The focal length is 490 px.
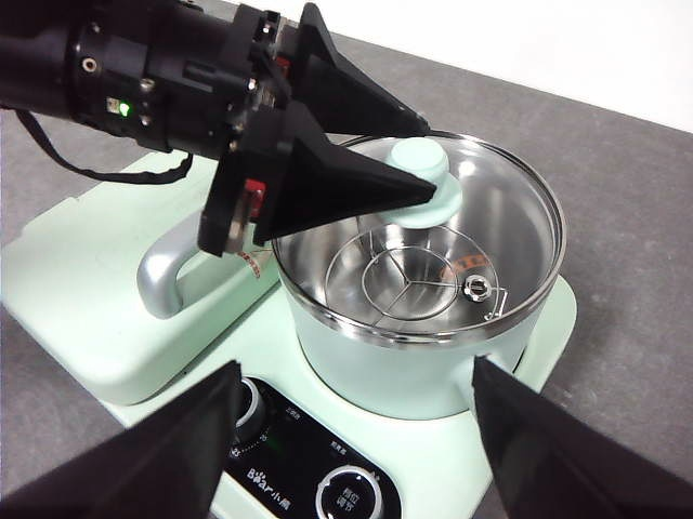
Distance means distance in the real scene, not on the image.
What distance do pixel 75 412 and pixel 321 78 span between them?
0.292 m

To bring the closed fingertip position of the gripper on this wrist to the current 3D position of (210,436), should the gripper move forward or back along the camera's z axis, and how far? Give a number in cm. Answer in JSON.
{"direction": "back", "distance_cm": 2.2}

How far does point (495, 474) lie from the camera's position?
107 mm

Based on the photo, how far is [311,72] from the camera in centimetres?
23.5

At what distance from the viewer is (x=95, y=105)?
190mm

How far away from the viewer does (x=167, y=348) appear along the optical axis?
11.35 inches

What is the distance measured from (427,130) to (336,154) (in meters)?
0.095

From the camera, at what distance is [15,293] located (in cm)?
31.3

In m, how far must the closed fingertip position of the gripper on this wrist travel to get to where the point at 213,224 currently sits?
0.091

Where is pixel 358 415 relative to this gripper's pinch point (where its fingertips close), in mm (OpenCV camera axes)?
(1, 62, 159)

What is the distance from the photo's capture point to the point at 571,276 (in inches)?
16.15

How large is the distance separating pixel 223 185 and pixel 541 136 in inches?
17.85

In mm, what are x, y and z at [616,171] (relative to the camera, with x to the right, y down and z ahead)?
(264, -87, 495)

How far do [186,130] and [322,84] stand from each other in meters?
0.074

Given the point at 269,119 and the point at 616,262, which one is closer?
the point at 269,119

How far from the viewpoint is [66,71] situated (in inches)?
7.08

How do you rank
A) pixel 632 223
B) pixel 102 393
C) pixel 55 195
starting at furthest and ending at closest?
pixel 55 195, pixel 632 223, pixel 102 393

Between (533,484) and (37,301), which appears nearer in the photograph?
(533,484)

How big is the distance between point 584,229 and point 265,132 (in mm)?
361

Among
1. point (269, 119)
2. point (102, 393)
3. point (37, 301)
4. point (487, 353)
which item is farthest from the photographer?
point (37, 301)

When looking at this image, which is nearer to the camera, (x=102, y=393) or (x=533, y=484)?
(x=533, y=484)

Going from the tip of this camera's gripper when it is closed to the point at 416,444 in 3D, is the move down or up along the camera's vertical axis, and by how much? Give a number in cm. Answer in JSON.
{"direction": "down", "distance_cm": 7.4}

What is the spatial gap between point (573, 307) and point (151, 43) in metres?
0.288

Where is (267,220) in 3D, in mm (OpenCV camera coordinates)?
(-34, -15, 193)

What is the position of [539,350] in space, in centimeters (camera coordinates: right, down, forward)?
(11.5, 5.8, 30.5)

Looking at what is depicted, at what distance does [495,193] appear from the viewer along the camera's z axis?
0.285 metres

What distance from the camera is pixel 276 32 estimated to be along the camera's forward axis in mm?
213
